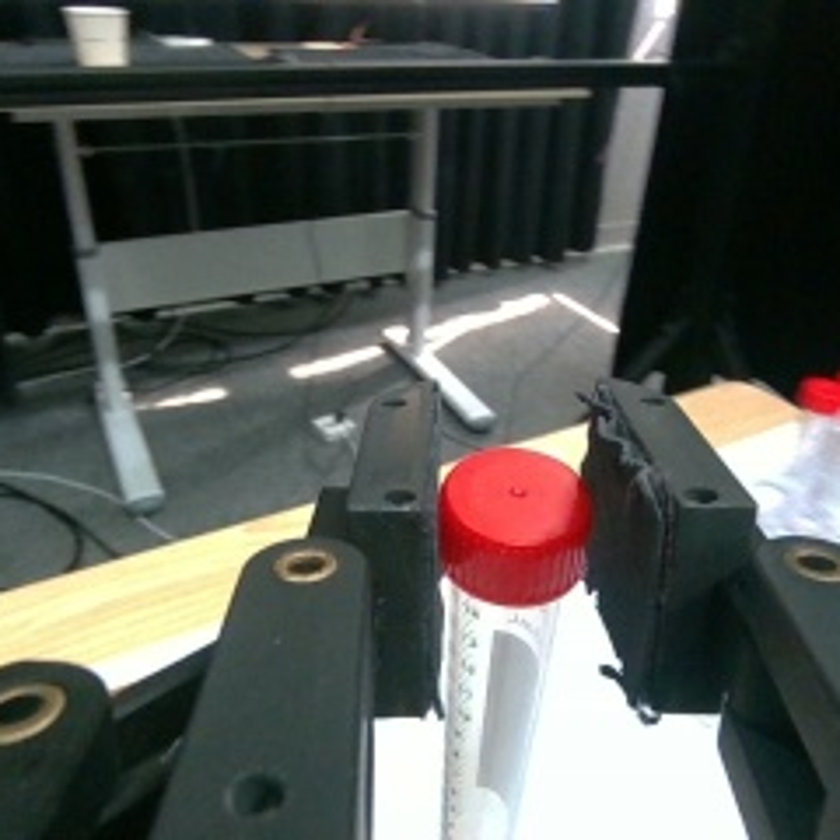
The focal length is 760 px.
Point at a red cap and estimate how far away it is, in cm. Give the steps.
Pixel: (509, 526)
Edge pixels: (514, 449), (514, 607)
Apparent size = 607 - 449 = 158 px
Actual size ≈ 2.0 cm
Depth = focal length · actual size / apparent size = 760 · 2.0 / 158 = 9.6 cm
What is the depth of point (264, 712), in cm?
5.2
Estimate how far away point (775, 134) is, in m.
1.346
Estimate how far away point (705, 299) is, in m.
1.540
